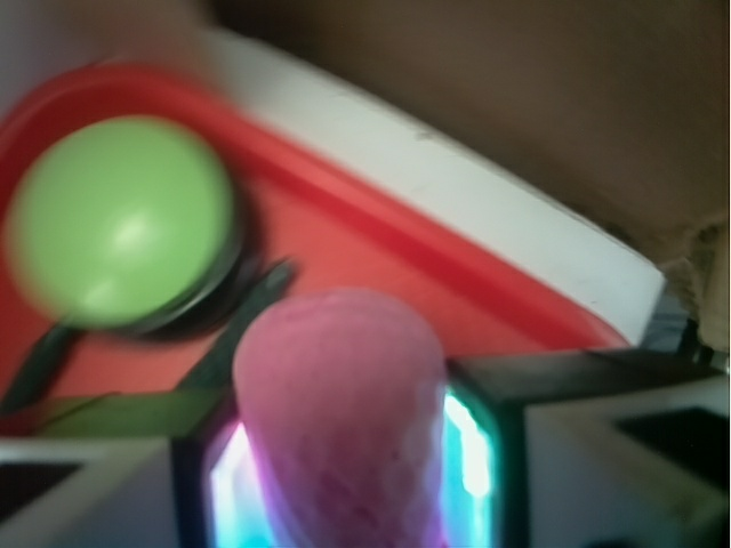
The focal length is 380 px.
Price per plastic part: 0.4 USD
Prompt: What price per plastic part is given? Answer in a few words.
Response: 0.4 USD

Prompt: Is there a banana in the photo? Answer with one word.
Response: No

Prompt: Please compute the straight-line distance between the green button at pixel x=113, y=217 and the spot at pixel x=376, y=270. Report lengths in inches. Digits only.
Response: 4

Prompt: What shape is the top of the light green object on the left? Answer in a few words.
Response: Round, like a dome

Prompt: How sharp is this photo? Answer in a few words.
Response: Quite blurry

